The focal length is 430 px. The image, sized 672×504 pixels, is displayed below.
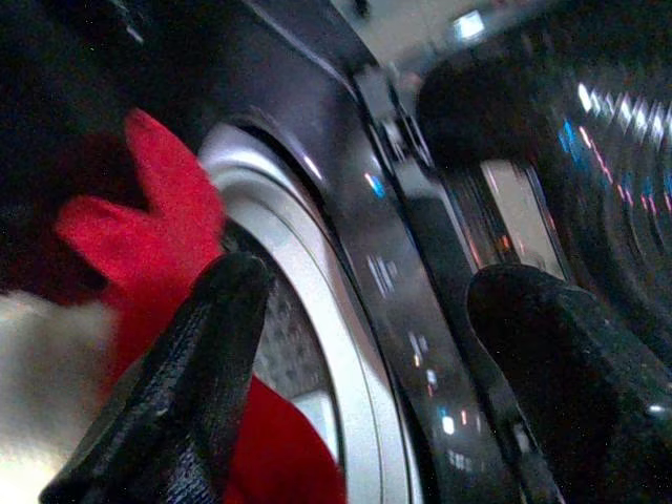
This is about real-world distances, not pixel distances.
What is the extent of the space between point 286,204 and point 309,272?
8.4 cm

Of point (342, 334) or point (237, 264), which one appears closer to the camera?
point (237, 264)

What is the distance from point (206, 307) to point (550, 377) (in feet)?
0.20

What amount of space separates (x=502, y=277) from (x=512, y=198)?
305 mm

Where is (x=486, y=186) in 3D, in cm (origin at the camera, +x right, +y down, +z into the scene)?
(13.2, -5.3, 37.5)

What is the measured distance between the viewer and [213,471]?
0.07 m

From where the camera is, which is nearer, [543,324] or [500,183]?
[543,324]

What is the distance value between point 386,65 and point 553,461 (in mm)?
400

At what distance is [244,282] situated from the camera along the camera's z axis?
8.5 centimetres

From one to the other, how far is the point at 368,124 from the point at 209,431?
387mm

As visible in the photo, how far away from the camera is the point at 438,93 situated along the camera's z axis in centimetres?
38.3

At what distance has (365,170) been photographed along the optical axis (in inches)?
16.87

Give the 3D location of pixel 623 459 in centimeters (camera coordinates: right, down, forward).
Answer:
(3.8, 2.9, 5.7)

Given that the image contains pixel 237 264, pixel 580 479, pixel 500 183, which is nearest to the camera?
pixel 580 479

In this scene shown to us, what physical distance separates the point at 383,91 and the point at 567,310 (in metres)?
0.38

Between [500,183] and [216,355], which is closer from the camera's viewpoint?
[216,355]

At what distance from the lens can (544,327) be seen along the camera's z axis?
73mm

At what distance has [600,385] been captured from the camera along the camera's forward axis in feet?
0.20

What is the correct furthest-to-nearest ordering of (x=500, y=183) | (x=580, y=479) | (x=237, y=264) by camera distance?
(x=500, y=183)
(x=237, y=264)
(x=580, y=479)

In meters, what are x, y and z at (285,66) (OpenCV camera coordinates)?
(-0.039, -0.133, 0.314)

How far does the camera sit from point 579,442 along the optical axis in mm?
65

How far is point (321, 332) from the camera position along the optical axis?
491 millimetres

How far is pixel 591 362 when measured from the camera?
0.06 metres
